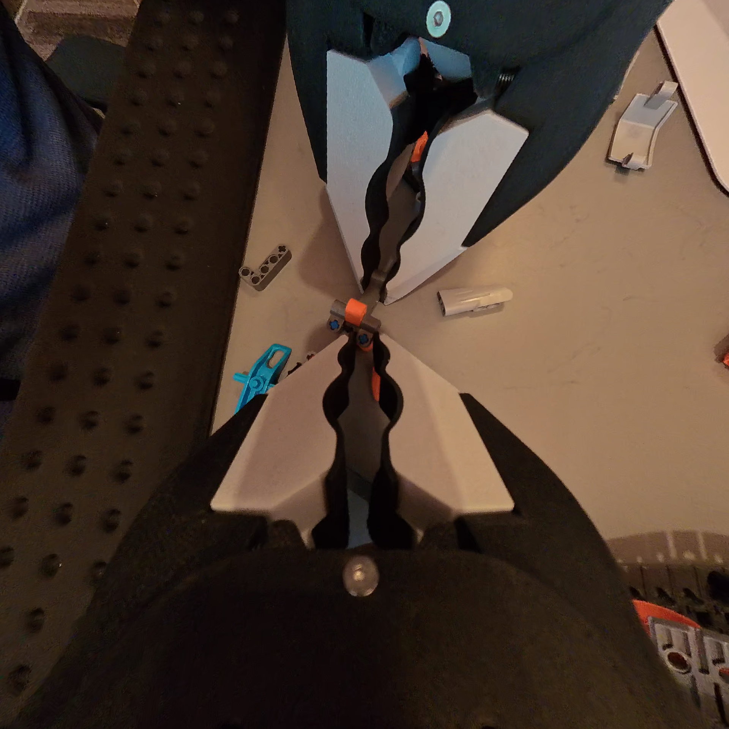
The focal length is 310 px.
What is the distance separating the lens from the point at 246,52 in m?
0.20

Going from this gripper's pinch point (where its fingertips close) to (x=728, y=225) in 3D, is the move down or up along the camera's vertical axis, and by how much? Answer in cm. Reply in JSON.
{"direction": "up", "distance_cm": 6.7}

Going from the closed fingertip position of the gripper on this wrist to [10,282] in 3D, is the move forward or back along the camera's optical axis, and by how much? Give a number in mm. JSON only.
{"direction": "forward", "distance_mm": 26}

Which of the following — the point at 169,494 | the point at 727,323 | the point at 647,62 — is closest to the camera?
the point at 169,494

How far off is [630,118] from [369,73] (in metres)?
0.21

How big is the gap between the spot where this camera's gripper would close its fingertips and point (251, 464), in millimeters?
93

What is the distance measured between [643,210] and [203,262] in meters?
0.26

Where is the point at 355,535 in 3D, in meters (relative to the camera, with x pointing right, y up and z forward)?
(-0.004, -0.086, 0.154)

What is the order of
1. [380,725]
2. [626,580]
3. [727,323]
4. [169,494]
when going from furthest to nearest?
[727,323], [626,580], [169,494], [380,725]

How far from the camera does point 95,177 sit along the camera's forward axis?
0.18 m

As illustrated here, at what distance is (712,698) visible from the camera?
95 millimetres

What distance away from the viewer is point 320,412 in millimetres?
87

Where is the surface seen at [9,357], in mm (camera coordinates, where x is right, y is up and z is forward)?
(-221, 5, 190)

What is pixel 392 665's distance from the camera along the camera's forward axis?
0.133 feet

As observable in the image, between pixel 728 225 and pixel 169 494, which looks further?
pixel 728 225

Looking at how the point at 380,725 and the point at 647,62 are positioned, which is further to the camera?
the point at 647,62

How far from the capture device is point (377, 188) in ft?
0.41

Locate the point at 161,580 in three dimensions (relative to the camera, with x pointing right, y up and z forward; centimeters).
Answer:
(-3.4, -3.7, 5.2)

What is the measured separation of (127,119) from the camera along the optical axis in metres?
0.19

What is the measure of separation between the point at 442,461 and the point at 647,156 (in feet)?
0.81

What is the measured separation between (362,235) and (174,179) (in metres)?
0.13

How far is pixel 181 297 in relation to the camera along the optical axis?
6.40 inches

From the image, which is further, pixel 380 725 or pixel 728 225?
pixel 728 225

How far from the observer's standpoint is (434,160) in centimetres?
9.9

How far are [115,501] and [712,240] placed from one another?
347 mm

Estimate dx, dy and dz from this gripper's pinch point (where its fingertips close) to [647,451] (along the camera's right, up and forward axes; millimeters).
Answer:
(145, -60, 4)

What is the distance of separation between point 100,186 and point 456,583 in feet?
0.83
